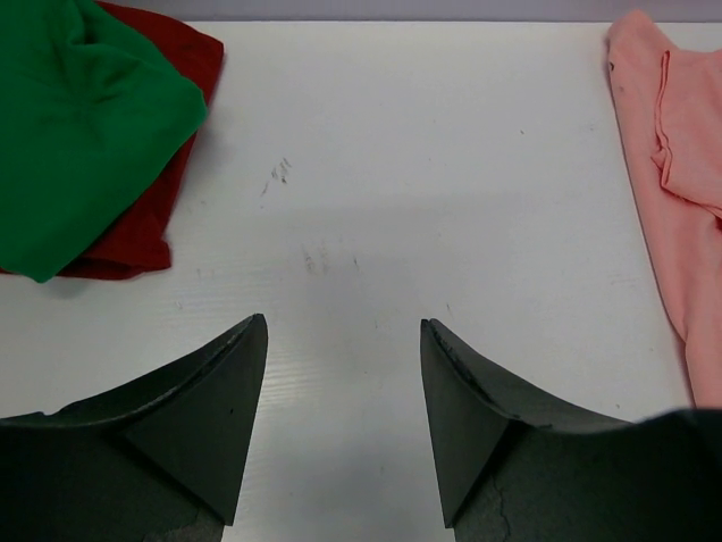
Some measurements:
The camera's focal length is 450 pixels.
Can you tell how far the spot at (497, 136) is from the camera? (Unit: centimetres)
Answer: The depth of the spot at (497, 136) is 43.7 cm.
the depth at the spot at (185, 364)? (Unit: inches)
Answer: The distance between the lens and the spot at (185, 364) is 3.9 in.
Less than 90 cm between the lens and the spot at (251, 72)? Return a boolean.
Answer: true
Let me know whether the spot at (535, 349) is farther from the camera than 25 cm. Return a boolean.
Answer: true
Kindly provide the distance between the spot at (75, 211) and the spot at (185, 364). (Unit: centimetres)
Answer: The direct distance between the spot at (75, 211) and the spot at (185, 364) works out to 24.1 cm.
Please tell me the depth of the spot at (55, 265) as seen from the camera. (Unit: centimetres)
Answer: The camera is separated from the spot at (55, 265) by 29.0 cm.
